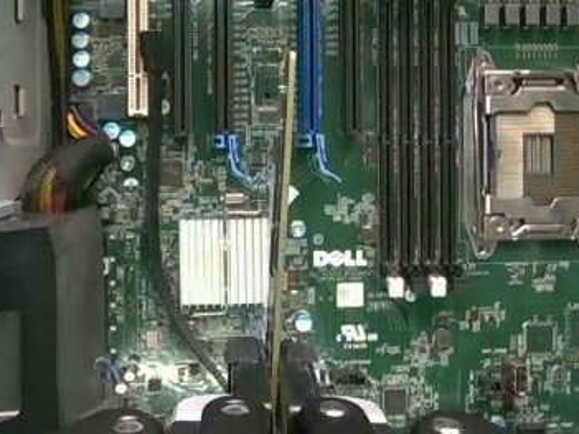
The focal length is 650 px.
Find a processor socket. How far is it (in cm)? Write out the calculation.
Pixel: (536, 127)
Endpoints: (537, 72), (539, 239)
Apparent size = √((539 − 537)² + (239 − 72)²) = 167 px
Actual size ≈ 8.3 cm
Distance = focal length × actual size ÷ apparent size = 650 × 8.3 ÷ 167 = 32.3 cm
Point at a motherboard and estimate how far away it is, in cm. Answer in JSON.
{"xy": [482, 179], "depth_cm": 31.8}
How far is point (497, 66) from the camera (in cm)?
32.3
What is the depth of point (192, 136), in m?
0.318
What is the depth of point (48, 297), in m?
0.197
